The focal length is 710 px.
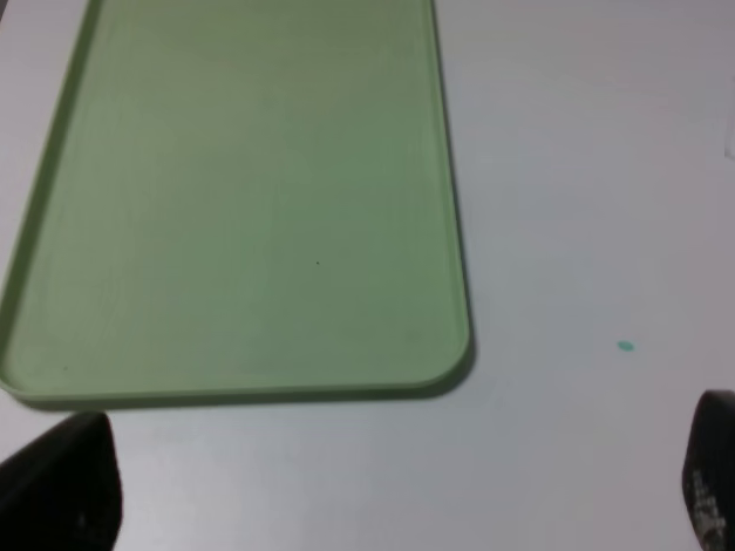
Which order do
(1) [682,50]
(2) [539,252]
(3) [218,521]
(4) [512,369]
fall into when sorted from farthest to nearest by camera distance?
(1) [682,50] > (2) [539,252] > (4) [512,369] > (3) [218,521]

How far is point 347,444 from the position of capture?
367mm

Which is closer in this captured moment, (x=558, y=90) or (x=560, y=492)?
(x=560, y=492)

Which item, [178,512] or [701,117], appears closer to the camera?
[178,512]

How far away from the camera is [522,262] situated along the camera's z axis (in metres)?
0.429

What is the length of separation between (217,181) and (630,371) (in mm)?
276

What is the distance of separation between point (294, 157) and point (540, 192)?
163 mm

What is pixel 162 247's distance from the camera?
1.431 feet

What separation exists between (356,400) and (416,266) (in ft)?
0.303

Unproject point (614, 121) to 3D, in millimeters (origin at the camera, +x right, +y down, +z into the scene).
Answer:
(170, -106, 493)

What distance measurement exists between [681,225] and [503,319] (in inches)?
5.25

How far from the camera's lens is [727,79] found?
1.693 feet

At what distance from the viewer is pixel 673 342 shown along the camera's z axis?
0.398m

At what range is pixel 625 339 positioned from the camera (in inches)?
15.73

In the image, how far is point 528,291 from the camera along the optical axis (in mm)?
418

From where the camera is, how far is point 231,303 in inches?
16.28

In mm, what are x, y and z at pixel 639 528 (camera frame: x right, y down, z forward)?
(130, 120, 344)

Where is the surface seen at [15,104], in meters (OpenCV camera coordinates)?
(-0.248, -0.120, 0.507)

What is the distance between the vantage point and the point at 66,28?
1.814 feet

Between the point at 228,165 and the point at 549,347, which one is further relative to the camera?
the point at 228,165

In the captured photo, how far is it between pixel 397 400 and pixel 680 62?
34.1cm

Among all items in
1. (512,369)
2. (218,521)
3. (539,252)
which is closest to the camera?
(218,521)

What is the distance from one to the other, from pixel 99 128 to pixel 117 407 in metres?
0.211
